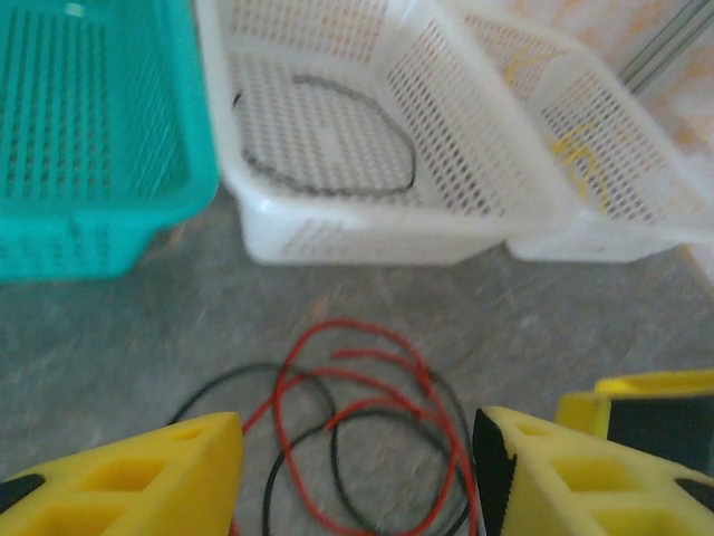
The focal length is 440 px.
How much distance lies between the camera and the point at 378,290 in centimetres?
35.3

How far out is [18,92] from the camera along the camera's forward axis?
12.47 inches

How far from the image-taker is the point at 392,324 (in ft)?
1.114

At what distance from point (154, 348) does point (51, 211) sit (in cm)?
11.5

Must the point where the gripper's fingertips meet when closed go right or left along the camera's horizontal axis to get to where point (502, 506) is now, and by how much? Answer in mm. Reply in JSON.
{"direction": "right", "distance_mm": 25}

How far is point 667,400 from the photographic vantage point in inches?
5.81

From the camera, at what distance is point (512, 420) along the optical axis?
0.082 metres

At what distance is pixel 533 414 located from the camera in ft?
1.134

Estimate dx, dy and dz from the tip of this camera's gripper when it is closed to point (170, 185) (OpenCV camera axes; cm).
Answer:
(-9.8, -7.9, 14.1)

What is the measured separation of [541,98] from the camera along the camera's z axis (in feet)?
2.096

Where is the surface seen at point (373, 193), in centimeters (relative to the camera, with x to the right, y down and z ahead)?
(2.0, -7.0, 40.6)

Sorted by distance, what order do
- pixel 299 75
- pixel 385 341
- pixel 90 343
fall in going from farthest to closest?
pixel 299 75
pixel 385 341
pixel 90 343

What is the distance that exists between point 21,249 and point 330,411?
19.1 cm

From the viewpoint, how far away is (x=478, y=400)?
0.333 metres

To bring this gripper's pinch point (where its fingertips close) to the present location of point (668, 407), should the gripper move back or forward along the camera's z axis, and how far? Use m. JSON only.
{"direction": "forward", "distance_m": 0.053}

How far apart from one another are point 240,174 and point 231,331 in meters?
0.112

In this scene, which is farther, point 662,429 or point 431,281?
point 431,281

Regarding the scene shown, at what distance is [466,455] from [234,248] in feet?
0.720

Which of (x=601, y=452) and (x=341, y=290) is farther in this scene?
(x=341, y=290)

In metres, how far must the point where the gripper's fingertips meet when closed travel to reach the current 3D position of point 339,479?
0.188

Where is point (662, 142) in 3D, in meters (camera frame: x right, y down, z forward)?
(0.369, -0.150, 0.517)

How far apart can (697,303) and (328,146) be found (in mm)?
504

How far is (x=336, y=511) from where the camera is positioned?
25.0cm

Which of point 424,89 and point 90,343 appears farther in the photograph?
point 424,89

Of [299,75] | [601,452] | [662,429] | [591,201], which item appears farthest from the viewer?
[591,201]

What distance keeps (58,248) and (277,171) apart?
0.191m

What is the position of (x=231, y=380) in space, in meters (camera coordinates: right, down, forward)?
(-0.073, 0.068, 0.268)
